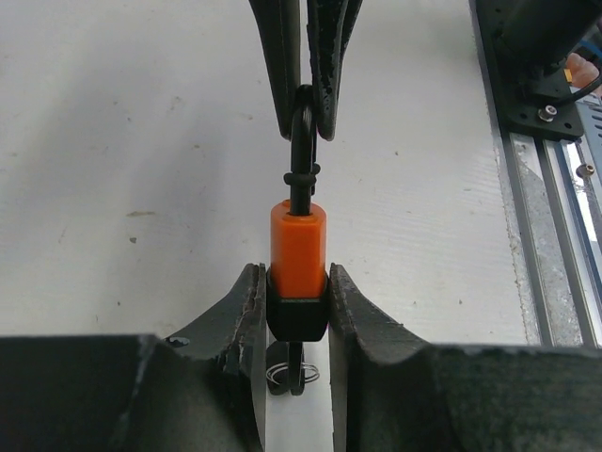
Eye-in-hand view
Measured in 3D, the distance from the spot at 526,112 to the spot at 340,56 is 25.4 cm.
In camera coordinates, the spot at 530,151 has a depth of 29.0 cm.
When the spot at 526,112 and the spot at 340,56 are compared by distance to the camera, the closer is the spot at 340,56.
